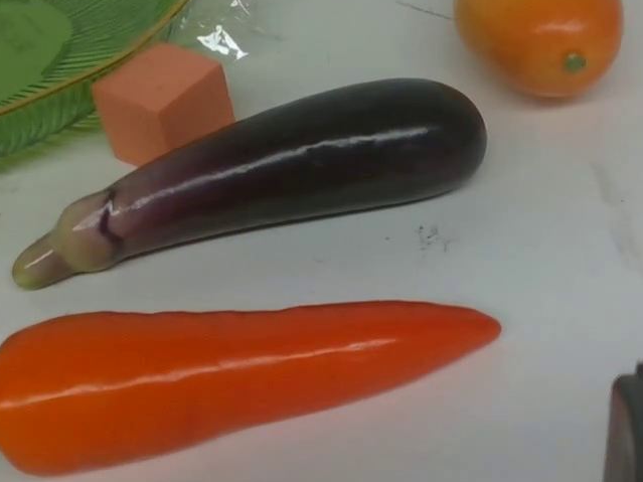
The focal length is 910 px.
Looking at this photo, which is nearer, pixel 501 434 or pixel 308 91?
pixel 501 434

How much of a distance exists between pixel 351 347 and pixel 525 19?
14.6 centimetres

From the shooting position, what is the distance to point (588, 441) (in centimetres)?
25.6

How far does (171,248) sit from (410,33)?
0.160m

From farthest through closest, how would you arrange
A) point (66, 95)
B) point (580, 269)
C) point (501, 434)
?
point (66, 95)
point (580, 269)
point (501, 434)

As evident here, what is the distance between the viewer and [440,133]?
313 millimetres

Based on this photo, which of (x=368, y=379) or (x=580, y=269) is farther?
(x=580, y=269)

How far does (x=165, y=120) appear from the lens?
13.14 inches

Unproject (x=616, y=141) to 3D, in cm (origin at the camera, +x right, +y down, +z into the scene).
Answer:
(11.4, -3.8, 34.5)

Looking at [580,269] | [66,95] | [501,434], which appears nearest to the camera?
[501,434]

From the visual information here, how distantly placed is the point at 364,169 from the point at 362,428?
91 millimetres

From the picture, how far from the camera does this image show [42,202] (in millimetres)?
358

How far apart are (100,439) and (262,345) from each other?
5.0 cm

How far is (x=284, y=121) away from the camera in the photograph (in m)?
0.316

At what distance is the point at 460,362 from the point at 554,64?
123mm

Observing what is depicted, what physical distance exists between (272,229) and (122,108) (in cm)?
7.2

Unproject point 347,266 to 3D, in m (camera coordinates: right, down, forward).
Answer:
(0.009, 0.009, 0.315)

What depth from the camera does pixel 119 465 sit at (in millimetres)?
269

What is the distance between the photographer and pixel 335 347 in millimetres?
265

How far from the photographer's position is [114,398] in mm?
253

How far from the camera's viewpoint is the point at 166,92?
0.336m

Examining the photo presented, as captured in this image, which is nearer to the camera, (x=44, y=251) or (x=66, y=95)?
(x=44, y=251)

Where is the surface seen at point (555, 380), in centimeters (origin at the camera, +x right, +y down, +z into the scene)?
(7.0, 4.2, 27.2)
